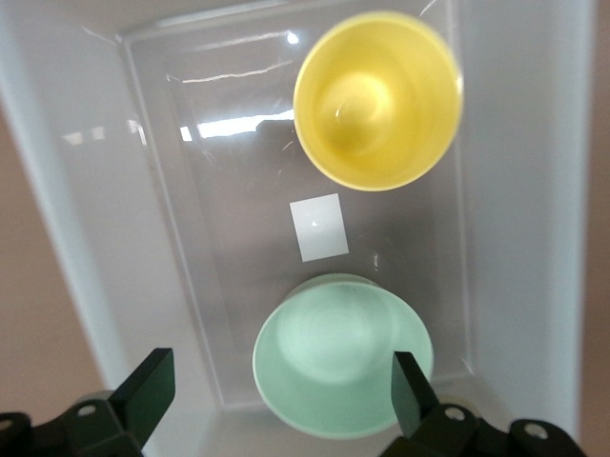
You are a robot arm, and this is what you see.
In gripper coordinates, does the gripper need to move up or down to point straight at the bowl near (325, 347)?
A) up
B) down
B
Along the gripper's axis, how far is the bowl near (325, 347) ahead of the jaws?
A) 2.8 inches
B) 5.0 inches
B
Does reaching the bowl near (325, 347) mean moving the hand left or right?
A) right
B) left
A
